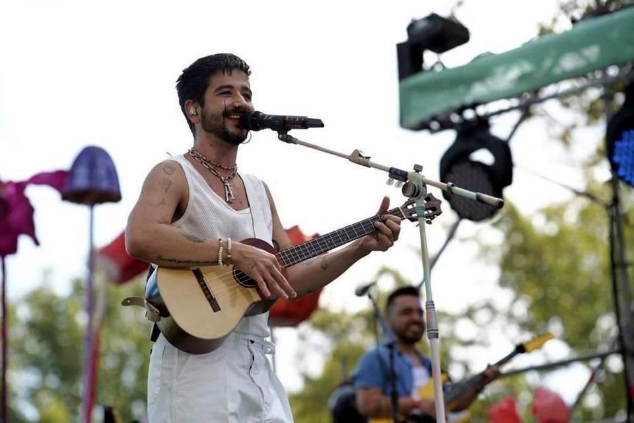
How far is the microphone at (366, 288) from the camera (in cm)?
1139.8
